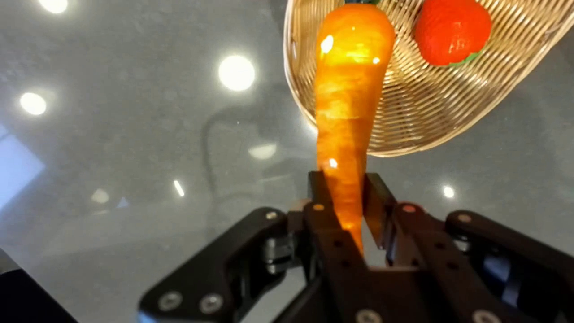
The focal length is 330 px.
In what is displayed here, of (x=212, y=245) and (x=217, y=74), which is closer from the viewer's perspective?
(x=212, y=245)

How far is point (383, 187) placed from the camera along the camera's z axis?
0.491ft

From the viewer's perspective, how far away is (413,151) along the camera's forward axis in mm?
242

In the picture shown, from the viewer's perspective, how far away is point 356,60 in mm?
143

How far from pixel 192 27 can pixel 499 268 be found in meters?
0.245

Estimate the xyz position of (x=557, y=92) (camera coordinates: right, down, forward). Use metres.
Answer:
(0.226, -0.058, 0.276)

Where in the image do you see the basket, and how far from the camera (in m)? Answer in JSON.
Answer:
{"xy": [417, 126], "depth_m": 0.250}

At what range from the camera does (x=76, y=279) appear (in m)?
0.426

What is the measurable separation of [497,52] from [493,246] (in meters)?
0.171

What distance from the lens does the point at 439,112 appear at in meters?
0.247

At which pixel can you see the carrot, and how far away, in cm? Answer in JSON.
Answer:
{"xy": [352, 93], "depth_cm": 14.8}

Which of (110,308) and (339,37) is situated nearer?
(339,37)

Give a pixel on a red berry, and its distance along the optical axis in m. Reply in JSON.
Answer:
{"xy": [453, 32], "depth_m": 0.209}

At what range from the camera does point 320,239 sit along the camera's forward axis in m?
0.100

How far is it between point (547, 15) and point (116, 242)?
17.46 inches

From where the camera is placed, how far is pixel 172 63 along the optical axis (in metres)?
0.268

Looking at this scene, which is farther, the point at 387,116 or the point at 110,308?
the point at 110,308

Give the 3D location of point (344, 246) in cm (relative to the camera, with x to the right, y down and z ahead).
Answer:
(1.7, 2.5, 9.6)

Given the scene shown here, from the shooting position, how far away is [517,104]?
283mm

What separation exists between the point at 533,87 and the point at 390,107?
126 millimetres
